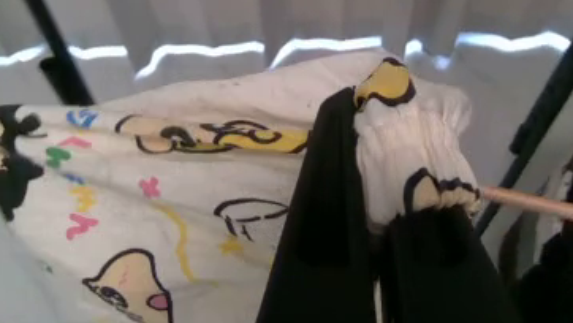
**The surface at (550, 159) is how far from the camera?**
1.41 metres

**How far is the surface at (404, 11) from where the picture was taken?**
1.50 metres

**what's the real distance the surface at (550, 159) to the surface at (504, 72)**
0.33 metres

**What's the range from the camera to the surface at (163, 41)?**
1.65 metres

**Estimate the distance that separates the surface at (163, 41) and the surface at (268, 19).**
0.37 metres

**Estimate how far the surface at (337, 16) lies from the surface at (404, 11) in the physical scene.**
0.22 metres

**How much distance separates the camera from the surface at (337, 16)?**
1.61 metres

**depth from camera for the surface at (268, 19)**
1.52 metres

